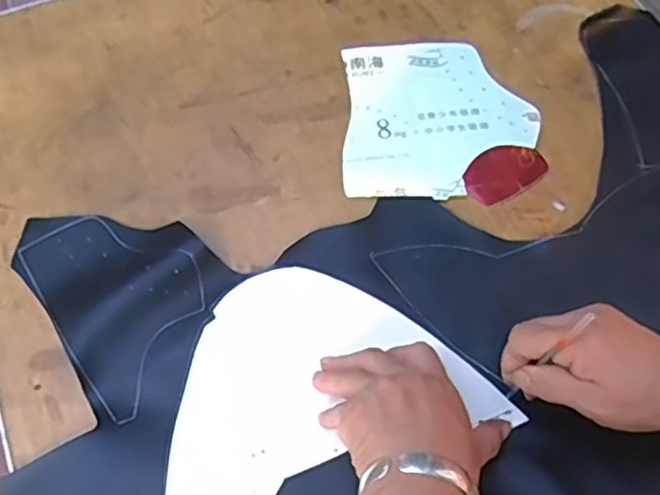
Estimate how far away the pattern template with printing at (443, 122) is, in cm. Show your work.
Endpoints: (347, 126), (542, 124)
Real span ≈ 15.7 cm
Apparent span = √((542 - 347)² + (126 - 124)²) = 195 px
Focal length ≈ 660 px
Distance = focal length · real span / apparent span = 660 · 15.7 / 195 = 53.1 cm
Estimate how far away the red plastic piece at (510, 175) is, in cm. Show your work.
Endpoints: (466, 190), (540, 153)
Real span ≈ 6.5 cm
Apparent span = √((540 - 466)² + (190 - 153)²) = 83 px
Distance = focal length · real span / apparent span = 660 · 6.5 / 83 = 51.7 cm
